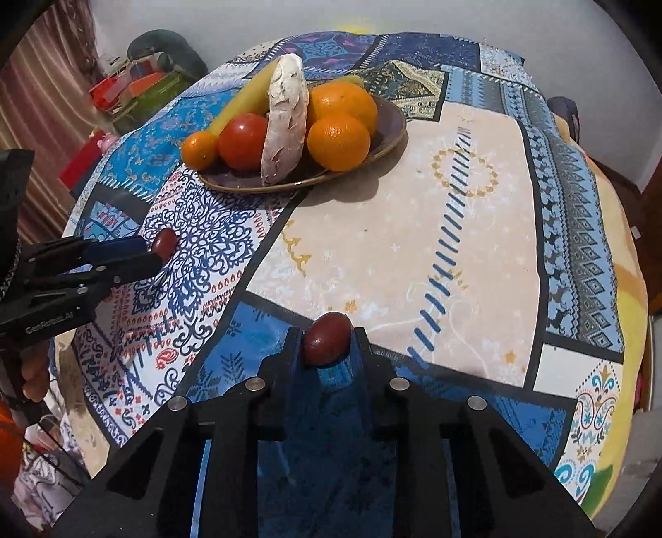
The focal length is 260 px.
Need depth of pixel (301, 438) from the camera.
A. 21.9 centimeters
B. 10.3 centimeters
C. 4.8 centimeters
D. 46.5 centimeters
B.
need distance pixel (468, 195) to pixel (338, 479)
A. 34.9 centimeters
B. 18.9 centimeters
B.
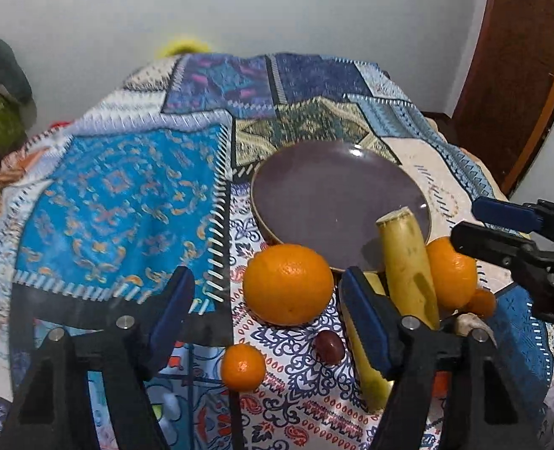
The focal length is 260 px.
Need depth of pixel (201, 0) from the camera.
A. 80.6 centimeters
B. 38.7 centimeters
A.
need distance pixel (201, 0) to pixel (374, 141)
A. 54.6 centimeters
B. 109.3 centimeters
B.
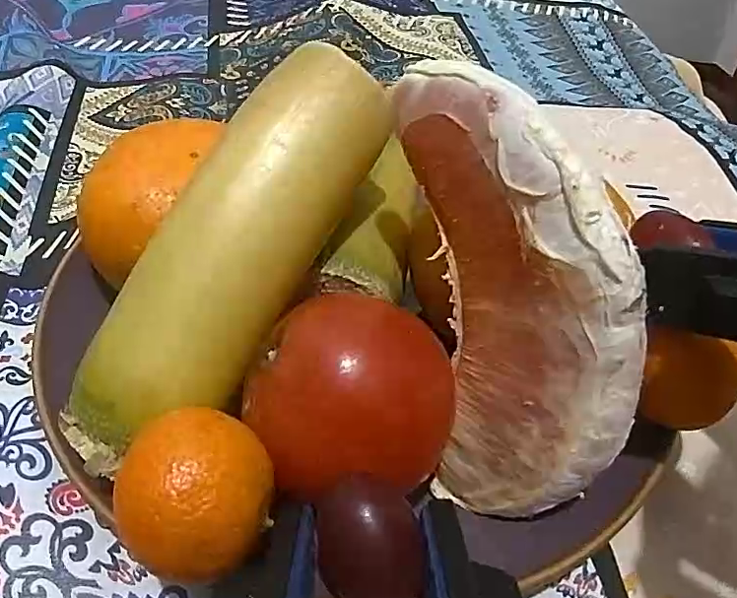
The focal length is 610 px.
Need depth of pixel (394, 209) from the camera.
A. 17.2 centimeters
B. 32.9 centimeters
A.
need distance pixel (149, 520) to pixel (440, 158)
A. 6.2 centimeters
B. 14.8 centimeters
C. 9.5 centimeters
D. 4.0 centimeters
C.
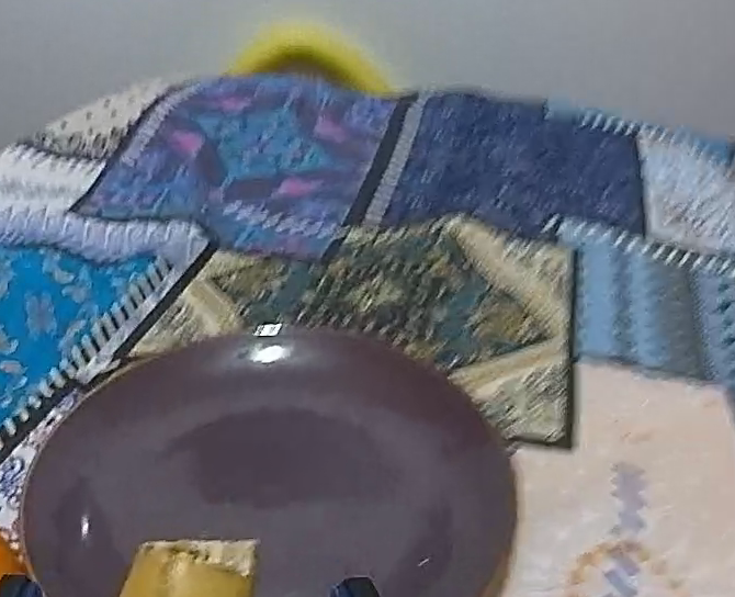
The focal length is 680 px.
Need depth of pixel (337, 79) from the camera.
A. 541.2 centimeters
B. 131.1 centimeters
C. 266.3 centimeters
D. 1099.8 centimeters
B.
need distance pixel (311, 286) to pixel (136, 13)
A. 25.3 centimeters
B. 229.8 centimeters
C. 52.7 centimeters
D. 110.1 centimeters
D.
